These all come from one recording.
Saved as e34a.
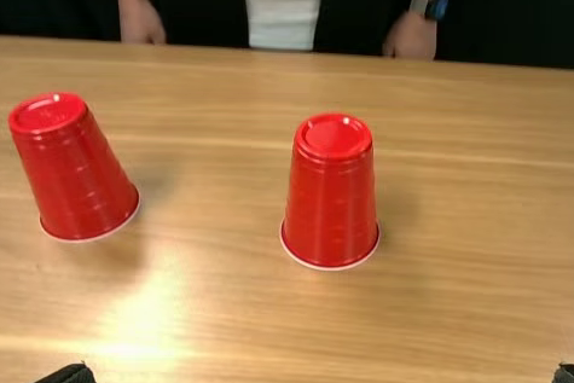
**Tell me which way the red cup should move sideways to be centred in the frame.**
right

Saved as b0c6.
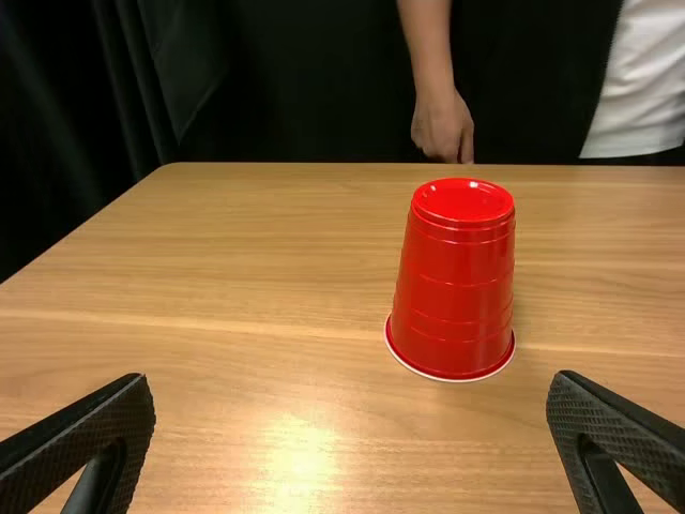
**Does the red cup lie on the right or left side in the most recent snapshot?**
right

